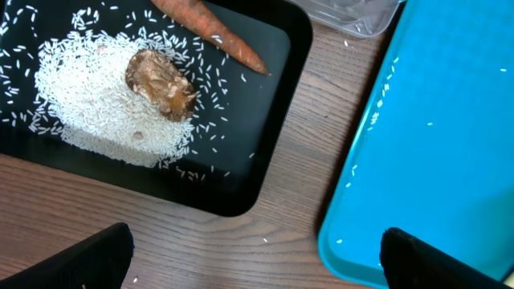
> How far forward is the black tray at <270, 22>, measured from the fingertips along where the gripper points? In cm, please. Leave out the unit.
19.3
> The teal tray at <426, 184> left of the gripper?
no
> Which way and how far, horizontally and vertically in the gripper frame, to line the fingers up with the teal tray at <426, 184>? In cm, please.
right 18.4; down 9.0
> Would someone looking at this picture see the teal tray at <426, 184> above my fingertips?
yes
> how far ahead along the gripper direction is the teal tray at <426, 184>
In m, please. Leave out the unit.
0.165
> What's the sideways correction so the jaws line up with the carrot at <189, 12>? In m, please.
left 0.056
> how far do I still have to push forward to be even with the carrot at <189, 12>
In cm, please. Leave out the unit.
17.1
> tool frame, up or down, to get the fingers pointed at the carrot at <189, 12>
up
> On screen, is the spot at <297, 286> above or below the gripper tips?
below
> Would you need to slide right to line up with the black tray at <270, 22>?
yes
